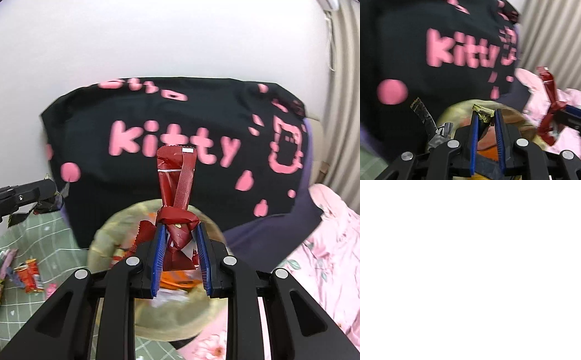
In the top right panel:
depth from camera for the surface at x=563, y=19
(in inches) Its depth is about 56.5 in.
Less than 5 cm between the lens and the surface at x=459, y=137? no
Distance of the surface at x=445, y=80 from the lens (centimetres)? 26.7 cm, roughly.
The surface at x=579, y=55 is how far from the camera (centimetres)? Somewhere near 150.2 cm.
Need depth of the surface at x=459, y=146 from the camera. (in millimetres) Somewhere near 80 mm.
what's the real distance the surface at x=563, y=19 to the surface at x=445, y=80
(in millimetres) ~1873 mm
